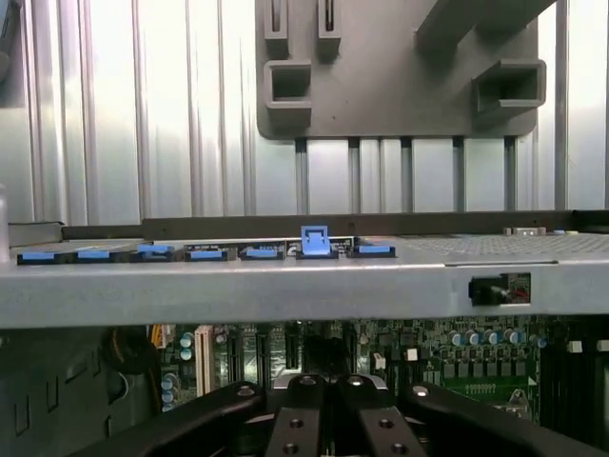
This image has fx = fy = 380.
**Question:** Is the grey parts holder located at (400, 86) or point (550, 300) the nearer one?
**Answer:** point (550, 300)

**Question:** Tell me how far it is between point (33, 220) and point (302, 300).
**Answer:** 25.8 cm

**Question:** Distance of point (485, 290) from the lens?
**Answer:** 11.6 cm

